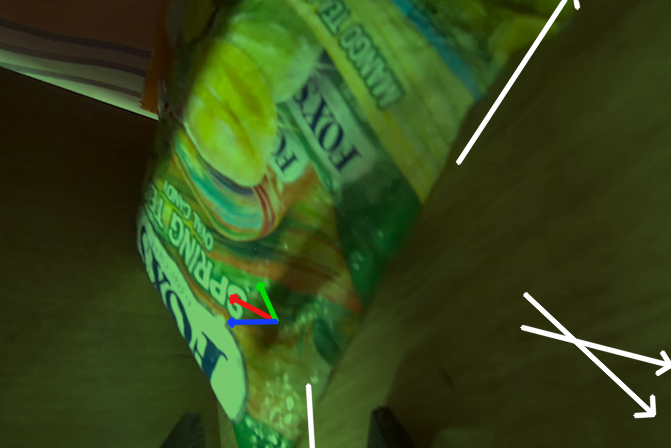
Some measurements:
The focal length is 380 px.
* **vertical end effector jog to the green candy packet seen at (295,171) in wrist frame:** 2.1 in up
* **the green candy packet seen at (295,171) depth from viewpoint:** 3.9 in
